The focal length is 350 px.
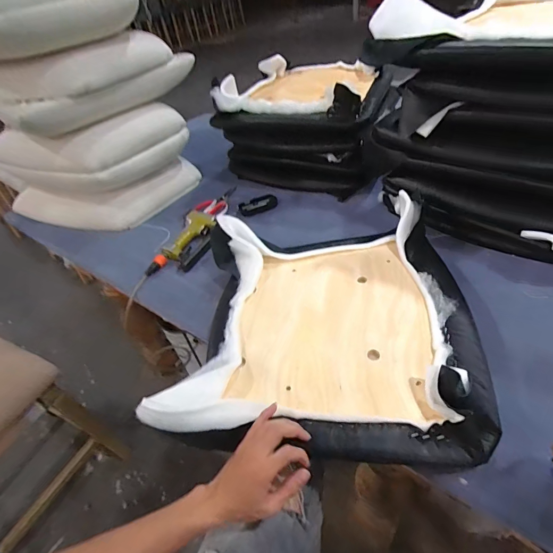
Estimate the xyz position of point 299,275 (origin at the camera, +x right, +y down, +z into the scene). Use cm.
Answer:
(4.6, -0.2, 72.8)

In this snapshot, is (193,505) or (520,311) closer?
(193,505)

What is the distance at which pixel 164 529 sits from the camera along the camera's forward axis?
1.408 ft

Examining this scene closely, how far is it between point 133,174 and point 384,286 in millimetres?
813

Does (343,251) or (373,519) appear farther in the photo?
(373,519)

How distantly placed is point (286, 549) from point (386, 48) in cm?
83.0

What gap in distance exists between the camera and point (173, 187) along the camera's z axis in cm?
115.6

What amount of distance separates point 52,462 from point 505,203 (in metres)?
1.858

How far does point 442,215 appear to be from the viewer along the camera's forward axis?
2.610ft

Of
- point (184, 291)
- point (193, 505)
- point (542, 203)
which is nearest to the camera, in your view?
point (193, 505)

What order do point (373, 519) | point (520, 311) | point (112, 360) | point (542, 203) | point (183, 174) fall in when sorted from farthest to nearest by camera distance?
point (112, 360) → point (183, 174) → point (373, 519) → point (542, 203) → point (520, 311)

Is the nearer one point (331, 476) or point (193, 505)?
point (193, 505)

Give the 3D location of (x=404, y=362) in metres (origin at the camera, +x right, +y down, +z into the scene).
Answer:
(0.194, 0.130, 0.536)

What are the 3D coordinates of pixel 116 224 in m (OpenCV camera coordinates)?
(-0.526, -0.172, 1.165)

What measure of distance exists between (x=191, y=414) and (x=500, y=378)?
0.454m

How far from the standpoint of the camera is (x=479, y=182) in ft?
2.355

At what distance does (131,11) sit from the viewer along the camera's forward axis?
1.101m

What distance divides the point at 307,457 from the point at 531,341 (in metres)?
0.412

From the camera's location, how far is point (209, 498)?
1.494 feet

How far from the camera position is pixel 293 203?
3.317 feet

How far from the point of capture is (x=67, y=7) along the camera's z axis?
35.03 inches

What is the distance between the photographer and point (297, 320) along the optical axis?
64.0 cm

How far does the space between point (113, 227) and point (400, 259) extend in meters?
0.914
